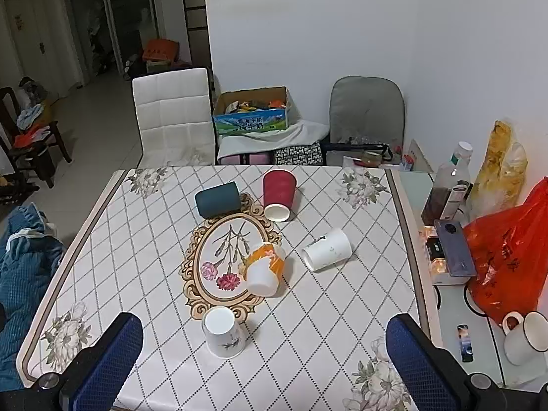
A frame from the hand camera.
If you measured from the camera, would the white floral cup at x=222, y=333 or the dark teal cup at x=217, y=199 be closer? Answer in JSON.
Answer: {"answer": "white floral cup"}
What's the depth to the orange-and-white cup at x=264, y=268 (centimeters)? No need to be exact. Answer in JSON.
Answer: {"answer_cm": 57}
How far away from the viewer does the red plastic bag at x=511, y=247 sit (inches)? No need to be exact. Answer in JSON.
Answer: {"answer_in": 18}
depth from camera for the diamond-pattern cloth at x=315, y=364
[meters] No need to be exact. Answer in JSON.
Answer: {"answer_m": 0.49}
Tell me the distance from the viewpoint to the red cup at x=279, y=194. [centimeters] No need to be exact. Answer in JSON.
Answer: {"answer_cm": 71}
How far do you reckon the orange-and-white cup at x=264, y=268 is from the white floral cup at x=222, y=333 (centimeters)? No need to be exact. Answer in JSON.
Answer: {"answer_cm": 15}
